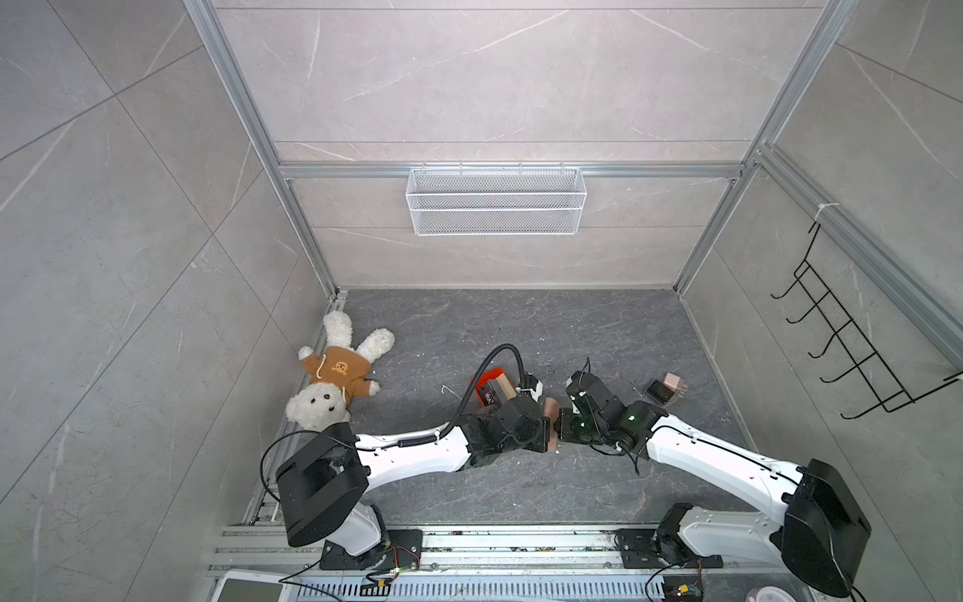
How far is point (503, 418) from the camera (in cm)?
62.4
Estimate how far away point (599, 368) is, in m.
1.035
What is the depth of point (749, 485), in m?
0.457
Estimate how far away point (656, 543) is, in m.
0.740
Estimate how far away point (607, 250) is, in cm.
115.5
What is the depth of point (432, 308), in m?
1.182
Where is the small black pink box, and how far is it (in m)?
(661, 392), 0.960 m
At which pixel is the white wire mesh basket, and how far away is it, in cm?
(548, 212), 100.5 cm
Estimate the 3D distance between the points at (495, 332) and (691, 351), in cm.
58.2
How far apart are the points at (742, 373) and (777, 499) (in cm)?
65.3
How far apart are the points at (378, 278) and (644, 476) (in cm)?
97.7
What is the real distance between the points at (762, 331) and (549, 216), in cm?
61.2
